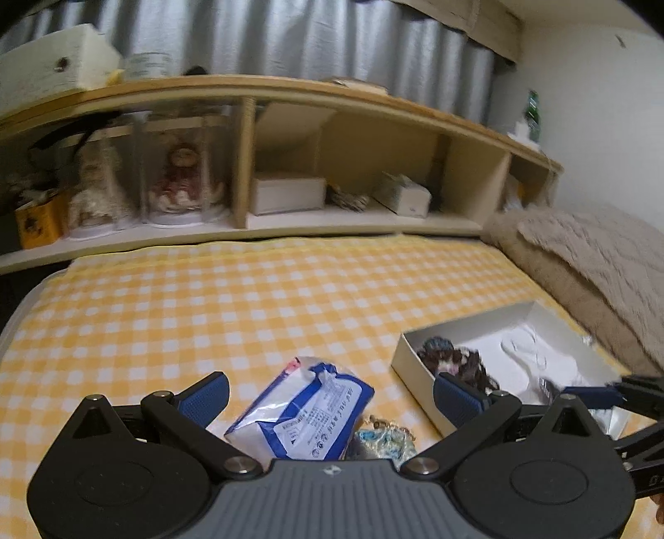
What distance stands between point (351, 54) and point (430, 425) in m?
0.917

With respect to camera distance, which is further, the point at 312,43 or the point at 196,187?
the point at 312,43

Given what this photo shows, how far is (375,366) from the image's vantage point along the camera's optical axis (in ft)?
1.180

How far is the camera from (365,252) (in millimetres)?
585

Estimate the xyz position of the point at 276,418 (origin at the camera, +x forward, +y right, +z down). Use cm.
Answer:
(22.3, -4.2, 8.9)

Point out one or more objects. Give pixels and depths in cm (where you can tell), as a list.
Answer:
- beige fluffy blanket (601, 257)
- small pale blue pouch (385, 442): 22.7 cm
- wooden shelf (290, 224): 60.0 cm

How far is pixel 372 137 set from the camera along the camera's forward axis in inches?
30.53

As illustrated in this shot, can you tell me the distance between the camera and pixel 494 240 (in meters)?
0.746

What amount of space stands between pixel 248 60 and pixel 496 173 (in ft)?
2.440

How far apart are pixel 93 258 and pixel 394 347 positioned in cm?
52.0

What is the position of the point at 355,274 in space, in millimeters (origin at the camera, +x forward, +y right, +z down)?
(516, 40, -47)

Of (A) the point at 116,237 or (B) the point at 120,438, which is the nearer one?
(B) the point at 120,438

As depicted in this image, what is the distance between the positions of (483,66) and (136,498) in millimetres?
1333

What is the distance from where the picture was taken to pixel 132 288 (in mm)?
381

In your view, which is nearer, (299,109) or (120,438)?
(120,438)

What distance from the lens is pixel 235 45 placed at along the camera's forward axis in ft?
1.827

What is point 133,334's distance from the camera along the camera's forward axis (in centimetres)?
31.5

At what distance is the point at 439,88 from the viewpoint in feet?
2.640
